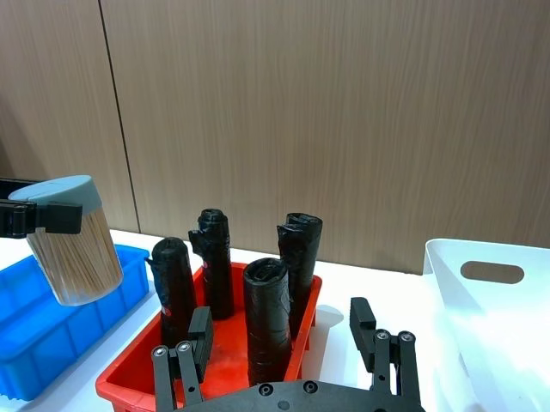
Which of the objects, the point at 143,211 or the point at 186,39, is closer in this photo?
the point at 186,39

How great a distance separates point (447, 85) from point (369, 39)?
0.13m

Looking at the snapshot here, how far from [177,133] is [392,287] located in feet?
1.56

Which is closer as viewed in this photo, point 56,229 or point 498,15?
point 56,229

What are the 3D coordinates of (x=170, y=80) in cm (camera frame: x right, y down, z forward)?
(-18.7, -22.9, 61.0)

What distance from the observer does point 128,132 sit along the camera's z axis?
2.218 ft

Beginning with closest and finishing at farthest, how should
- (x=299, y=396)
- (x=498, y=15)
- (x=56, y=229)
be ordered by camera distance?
(x=299, y=396) → (x=56, y=229) → (x=498, y=15)

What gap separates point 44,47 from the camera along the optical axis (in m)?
0.66

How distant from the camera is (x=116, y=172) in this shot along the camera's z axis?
72.0 cm

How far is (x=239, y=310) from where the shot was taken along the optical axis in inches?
19.94

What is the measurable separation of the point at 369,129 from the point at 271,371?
1.253 feet

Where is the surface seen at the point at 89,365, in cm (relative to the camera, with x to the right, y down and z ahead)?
(-22.7, 19.6, 41.4)

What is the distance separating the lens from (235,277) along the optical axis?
0.50m

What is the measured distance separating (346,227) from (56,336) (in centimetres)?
45.4

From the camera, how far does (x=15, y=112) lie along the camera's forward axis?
743mm

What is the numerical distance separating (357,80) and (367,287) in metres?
0.33

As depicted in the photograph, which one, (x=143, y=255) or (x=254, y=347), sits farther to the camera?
(x=143, y=255)

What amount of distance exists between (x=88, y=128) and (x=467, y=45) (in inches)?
27.35

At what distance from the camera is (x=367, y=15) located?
1.573 ft

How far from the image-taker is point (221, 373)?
1.313 ft

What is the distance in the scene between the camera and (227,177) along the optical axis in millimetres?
644

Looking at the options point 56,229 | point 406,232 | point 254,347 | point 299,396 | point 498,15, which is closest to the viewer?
point 299,396

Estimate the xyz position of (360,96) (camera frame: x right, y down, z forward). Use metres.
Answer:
(0.134, -0.170, 0.522)
